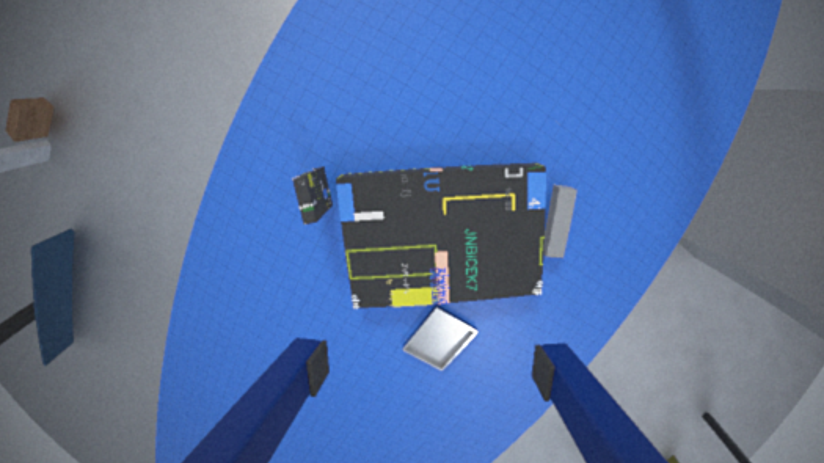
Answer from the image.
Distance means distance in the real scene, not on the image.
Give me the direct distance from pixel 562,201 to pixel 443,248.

13 centimetres

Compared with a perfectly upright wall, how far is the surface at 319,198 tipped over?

0°

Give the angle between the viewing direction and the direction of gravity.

17°

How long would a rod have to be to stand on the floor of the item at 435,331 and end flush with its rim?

1 centimetre

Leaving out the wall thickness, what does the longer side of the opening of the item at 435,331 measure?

6 centimetres

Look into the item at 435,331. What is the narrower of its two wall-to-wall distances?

5 centimetres

